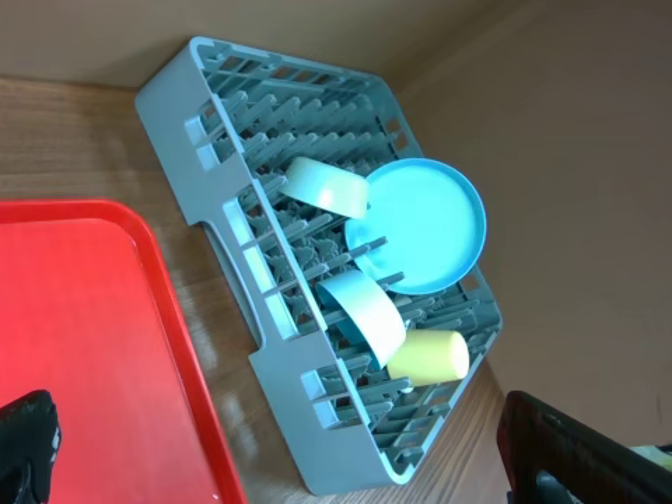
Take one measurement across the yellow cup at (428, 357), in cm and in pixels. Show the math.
Physical size ≈ 6.4 cm
Endpoints: (428, 331), (428, 384)
Size in pixels = 384 − 331 = 53 px
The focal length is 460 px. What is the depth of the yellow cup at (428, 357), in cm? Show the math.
Depth = focal length × physical size / size in pixels = 460 × 6.4 / 53 = 55.5 cm
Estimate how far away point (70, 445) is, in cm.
32.8
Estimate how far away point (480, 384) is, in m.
0.851
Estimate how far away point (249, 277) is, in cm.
45.6
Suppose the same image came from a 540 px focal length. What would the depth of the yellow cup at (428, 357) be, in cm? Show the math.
Depth = focal length × physical size / size in pixels = 540 × 6.4 / 53 = 65.2 cm
